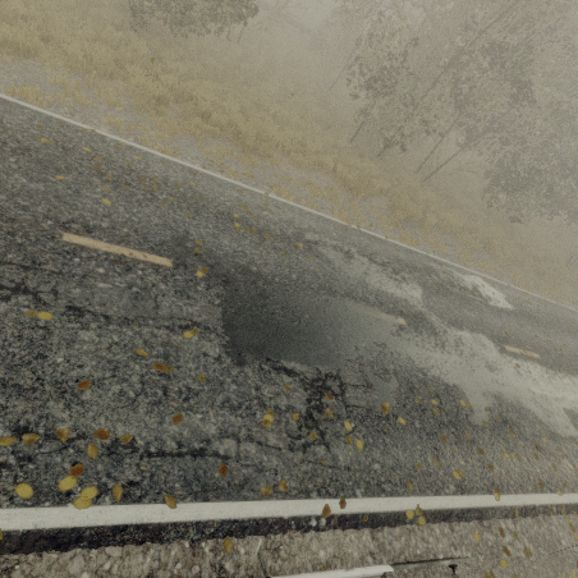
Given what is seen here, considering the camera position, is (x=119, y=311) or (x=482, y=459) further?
(x=482, y=459)

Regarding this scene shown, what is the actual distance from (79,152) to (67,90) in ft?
9.01

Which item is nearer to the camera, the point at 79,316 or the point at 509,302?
the point at 79,316

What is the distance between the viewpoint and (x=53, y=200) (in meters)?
5.97

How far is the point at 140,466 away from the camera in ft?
12.9

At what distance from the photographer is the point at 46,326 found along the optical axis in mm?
4457

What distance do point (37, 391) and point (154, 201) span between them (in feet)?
13.8

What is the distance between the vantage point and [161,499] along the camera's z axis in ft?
12.5

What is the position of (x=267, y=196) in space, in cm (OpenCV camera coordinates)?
(-52, -215, 998)

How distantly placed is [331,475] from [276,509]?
0.97 m

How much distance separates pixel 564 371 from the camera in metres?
11.2

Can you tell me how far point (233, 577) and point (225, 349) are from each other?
2.72 meters

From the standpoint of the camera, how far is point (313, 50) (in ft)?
94.1

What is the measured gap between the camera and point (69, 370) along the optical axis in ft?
13.9

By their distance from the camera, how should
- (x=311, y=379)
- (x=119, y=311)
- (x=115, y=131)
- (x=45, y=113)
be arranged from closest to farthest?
(x=119, y=311) → (x=311, y=379) → (x=45, y=113) → (x=115, y=131)

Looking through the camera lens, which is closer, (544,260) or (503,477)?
(503,477)

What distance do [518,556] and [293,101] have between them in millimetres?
15905

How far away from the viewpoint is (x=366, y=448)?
5.64m

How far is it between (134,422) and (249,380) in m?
1.66

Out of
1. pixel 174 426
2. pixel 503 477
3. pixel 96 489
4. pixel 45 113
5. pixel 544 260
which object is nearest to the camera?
pixel 96 489

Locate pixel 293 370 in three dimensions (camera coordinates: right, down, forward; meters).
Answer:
(0.06, 1.22, 5.97)

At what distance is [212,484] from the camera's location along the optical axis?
4.18m

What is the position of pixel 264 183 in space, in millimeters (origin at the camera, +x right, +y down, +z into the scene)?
(-666, -2651, 10811)
